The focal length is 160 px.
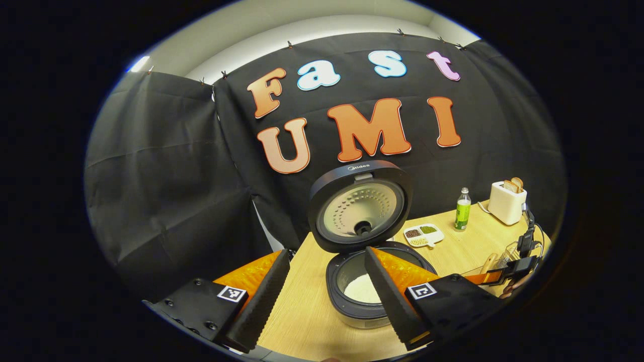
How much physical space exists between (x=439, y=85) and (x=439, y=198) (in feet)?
2.288

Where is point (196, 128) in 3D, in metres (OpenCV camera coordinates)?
(-0.755, -0.370, 0.683)

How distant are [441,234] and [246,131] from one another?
4.160ft

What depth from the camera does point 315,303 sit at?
1.226 feet

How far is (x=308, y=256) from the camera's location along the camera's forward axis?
66.3 centimetres

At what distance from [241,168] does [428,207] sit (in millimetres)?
1193

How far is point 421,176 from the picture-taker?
2.285ft

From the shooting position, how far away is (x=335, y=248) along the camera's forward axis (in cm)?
39.2

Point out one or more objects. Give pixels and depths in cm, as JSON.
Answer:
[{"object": "open rice cooker", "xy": [359, 241], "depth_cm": 38.8}]

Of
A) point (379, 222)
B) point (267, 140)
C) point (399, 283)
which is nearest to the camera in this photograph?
point (399, 283)

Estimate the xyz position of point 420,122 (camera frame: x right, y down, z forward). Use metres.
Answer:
(0.466, -0.331, 0.619)

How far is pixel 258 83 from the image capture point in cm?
78.0

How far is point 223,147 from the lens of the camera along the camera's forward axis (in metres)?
0.897

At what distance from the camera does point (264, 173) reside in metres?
1.015

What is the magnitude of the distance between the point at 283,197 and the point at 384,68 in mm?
1077

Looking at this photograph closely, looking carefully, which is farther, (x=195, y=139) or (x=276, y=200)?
(x=276, y=200)

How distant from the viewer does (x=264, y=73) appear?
0.755 metres

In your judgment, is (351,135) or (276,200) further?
(276,200)
